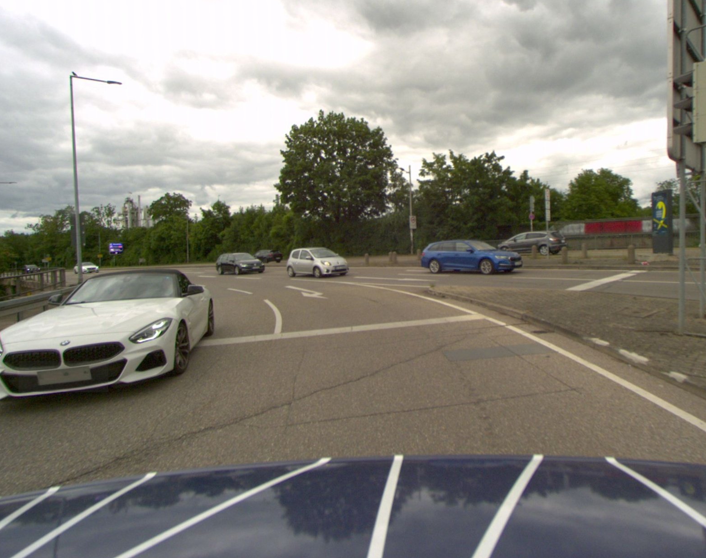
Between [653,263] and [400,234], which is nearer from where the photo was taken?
[653,263]

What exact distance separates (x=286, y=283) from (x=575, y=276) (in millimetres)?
12010

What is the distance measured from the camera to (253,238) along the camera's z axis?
5700 centimetres

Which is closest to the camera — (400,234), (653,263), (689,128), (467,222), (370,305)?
(689,128)

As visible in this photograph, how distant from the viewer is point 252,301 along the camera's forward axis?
44.8 ft

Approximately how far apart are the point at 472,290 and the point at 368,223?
33.4m

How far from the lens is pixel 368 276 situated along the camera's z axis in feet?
64.9

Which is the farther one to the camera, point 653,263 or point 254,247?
point 254,247

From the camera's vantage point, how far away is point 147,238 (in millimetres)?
76916

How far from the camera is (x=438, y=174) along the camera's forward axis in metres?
35.4

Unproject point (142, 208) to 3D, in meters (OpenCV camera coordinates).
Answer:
(-38.92, -13.30, 81.42)

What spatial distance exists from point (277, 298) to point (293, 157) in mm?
32732

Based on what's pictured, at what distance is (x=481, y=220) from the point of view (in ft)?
115

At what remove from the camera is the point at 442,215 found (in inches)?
1417

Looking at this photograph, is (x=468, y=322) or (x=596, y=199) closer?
(x=468, y=322)

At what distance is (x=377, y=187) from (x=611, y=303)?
34428 millimetres

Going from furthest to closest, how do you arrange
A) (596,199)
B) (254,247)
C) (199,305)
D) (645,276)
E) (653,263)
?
1. (254,247)
2. (596,199)
3. (653,263)
4. (645,276)
5. (199,305)

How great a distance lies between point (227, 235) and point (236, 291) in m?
47.5

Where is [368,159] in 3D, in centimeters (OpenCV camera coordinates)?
(168, -1220, 4154)

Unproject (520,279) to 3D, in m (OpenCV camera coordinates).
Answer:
(5.81, 0.02, 13.75)

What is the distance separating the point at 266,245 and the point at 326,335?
49366mm

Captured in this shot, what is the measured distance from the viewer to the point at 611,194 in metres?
50.6

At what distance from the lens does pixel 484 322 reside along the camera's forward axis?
23.9 ft
